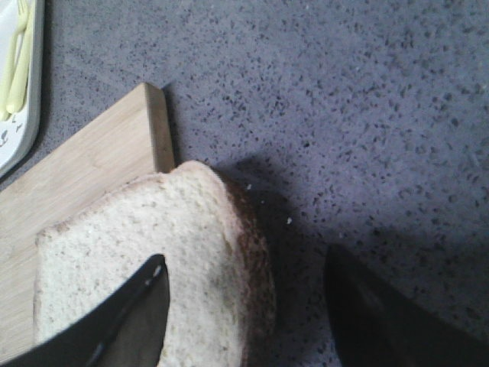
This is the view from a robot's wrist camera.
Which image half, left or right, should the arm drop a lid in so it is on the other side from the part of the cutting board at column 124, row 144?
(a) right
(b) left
(a) right
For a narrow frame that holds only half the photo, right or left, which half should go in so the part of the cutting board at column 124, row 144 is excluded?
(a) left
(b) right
(b) right
